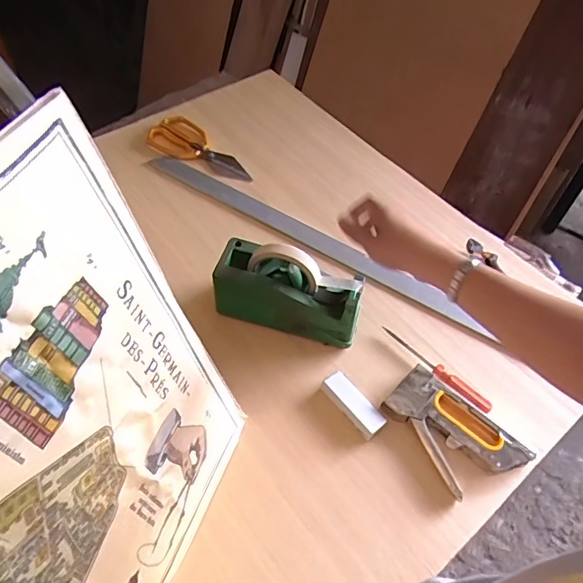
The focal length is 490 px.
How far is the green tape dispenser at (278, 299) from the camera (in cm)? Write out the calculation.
Edges: (213, 270), (359, 312)
True size parallel to the image plane ≈ 21.0 cm
Size in pixels = √((359 - 213)² + (312 - 270)²) = 152 px
Distance = focal length × true size / size in pixels = 490 × 21.0 / 152 = 67.7 cm
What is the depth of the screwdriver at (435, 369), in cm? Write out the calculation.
Edges: (382, 328), (491, 410)
True size parallel to the image plane ≈ 18.5 cm
Size in pixels = √((491 - 382)² + (410 - 328)²) = 136 px
Distance = focal length × true size / size in pixels = 490 × 18.5 / 136 = 66.7 cm
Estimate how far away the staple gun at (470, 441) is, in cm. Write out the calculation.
Edges: (409, 371), (518, 468)
True size parallel to the image plane ≈ 18.4 cm
Size in pixels = √((518 - 409)² + (468 - 371)²) = 146 px
Distance = focal length × true size / size in pixels = 490 × 18.4 / 146 = 61.8 cm
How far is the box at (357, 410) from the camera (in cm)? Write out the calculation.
Edges: (329, 376), (378, 432)
True size parallel to the image plane ≈ 9.7 cm
Size in pixels = √((378 - 329)² + (432 - 376)²) = 74 px
Distance = focal length × true size / size in pixels = 490 × 9.7 / 74 = 64.2 cm
